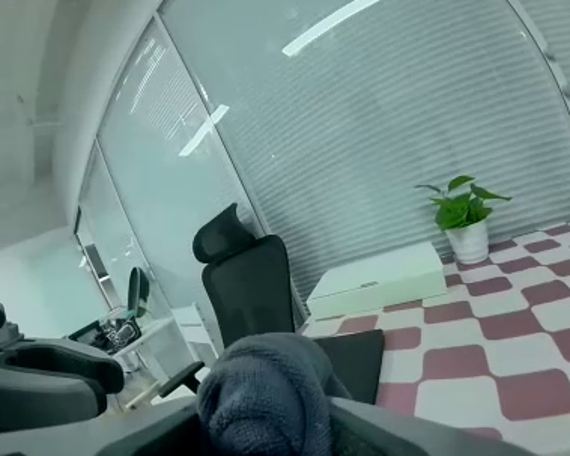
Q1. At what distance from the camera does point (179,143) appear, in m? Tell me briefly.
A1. It's roughly 1.08 meters from the lens.

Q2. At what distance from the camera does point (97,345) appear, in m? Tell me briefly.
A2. It's roughly 1.10 meters from the lens.

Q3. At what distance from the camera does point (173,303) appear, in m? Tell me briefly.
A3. It's roughly 1.43 meters from the lens.

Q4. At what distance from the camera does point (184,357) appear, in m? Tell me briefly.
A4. It's roughly 1.56 meters from the lens.

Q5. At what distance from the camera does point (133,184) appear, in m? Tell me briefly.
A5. It's roughly 1.37 meters from the lens.

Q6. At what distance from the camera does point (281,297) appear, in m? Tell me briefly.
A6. It's roughly 0.76 meters from the lens.

